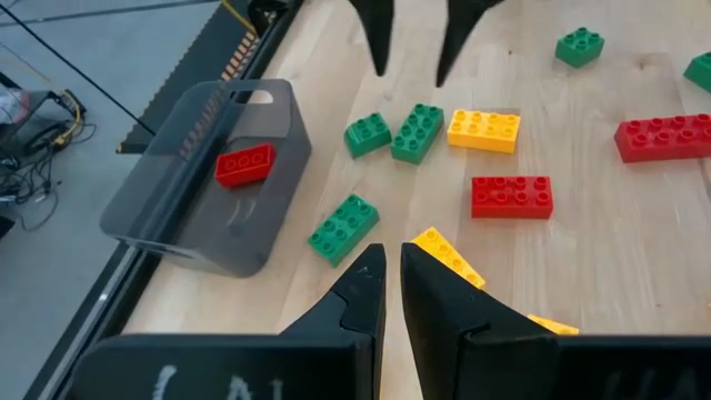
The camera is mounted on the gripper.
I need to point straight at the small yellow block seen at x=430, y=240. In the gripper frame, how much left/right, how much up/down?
right 0.048 m, down 0.074 m
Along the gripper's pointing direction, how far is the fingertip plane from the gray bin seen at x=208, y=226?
about 0.262 m
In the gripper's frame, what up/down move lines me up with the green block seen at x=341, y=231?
down 0.078 m
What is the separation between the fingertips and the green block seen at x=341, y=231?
about 0.214 m
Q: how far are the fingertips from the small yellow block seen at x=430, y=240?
about 0.193 m
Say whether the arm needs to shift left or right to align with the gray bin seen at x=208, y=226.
left
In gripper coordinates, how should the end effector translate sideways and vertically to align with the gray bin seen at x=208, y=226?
left 0.175 m, down 0.101 m
